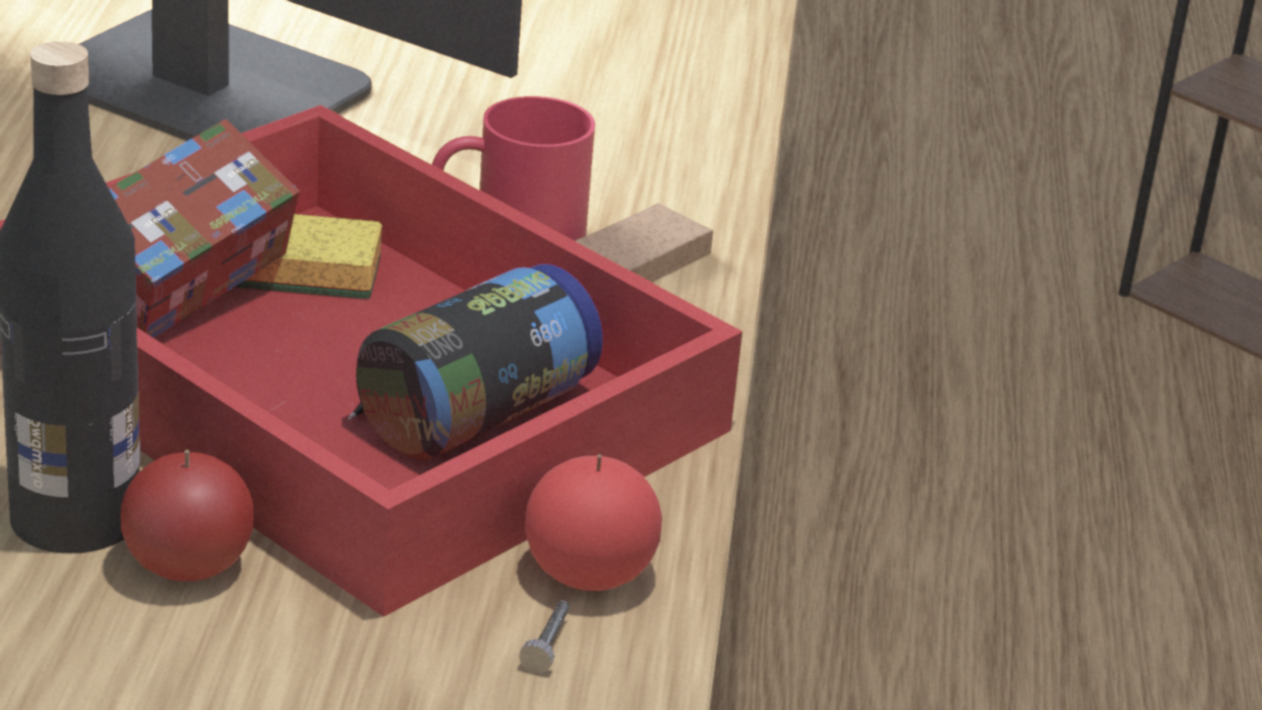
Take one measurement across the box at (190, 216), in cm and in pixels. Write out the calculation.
Actual size ≈ 9.8 cm
Edges: (155, 160), (234, 285)
Size in the image = √((234 - 155)² + (285 - 160)²) = 148 px
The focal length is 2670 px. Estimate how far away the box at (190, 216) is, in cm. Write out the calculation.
Distance from the camera = focal length × actual size / size in the image = 2670 × 9.8 / 148 = 176.8 cm
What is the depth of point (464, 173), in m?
1.987
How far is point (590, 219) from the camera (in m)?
1.942
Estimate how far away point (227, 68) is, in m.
2.048
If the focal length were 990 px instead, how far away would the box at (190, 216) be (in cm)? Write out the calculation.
Distance from the camera = focal length × actual size / size in the image = 990 × 9.8 / 148 = 65.6 cm
